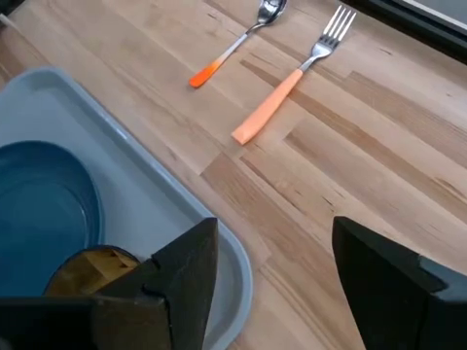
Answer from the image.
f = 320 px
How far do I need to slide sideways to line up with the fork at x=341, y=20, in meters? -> 0.101 to the right
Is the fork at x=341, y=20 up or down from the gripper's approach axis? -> up
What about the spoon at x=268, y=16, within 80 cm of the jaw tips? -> yes
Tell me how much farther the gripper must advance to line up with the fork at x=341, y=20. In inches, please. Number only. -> 12.8
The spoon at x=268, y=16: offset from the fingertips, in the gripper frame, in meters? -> 0.013 to the right, 0.105 up and 0.344 forward
